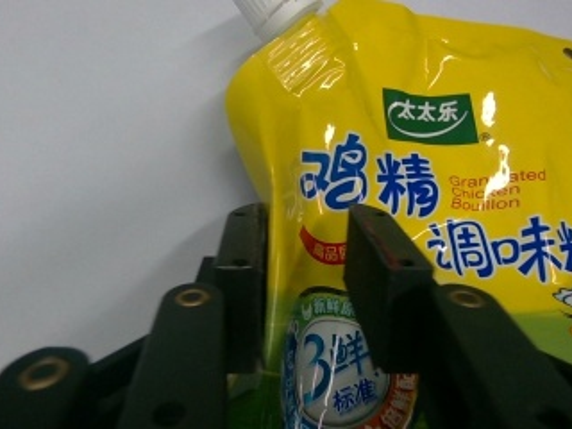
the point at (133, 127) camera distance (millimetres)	122
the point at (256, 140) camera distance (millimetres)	112
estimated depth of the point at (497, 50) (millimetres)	147
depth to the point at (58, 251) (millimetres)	105
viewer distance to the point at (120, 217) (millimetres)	111
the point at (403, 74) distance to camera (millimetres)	134
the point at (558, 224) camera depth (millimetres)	125
